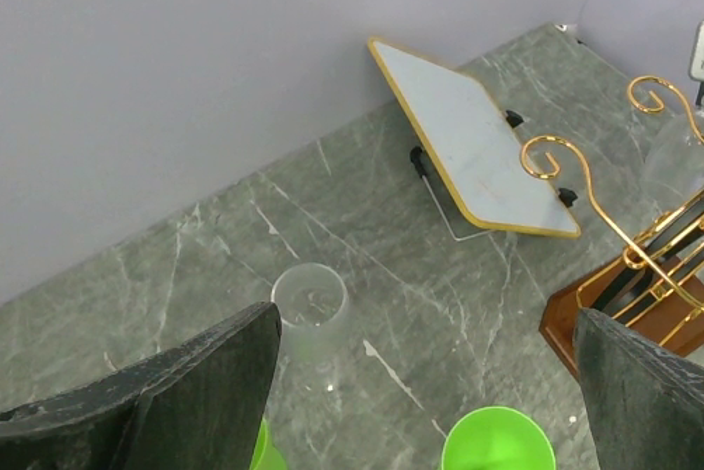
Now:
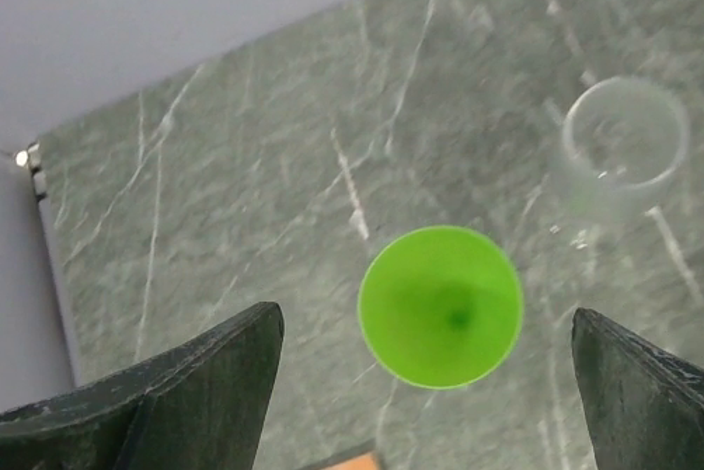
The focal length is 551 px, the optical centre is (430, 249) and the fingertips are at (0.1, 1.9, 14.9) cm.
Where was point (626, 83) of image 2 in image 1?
[304, 268]
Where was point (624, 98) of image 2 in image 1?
[309, 276]
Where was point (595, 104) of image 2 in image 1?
[292, 283]
